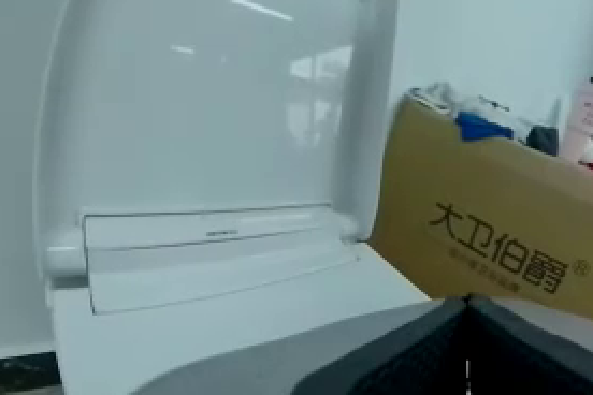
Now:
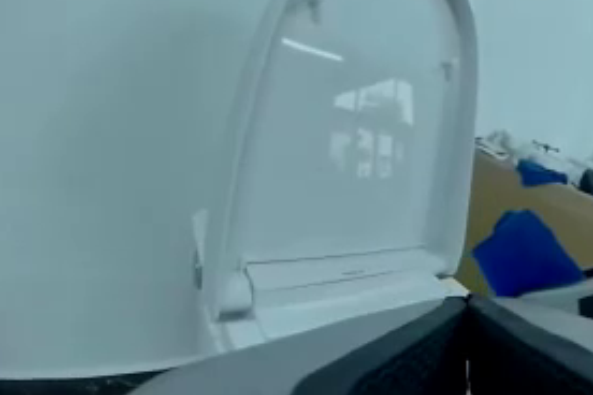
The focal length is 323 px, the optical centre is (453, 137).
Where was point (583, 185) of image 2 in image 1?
[530, 141]
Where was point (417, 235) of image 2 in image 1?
[321, 190]
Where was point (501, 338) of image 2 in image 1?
on the gripper
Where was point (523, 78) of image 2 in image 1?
[469, 27]
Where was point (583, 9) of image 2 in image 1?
out of view
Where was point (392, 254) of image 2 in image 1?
[287, 212]
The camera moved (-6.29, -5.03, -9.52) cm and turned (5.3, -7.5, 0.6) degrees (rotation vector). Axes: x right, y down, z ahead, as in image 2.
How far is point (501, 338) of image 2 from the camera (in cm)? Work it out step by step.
Match in image 1: it moves with the camera, so can't triangulate
Depth ≈ 8.3 cm
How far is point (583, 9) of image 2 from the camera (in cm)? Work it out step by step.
Match in image 1: out of view, so can't triangulate
Depth ≈ 138.1 cm
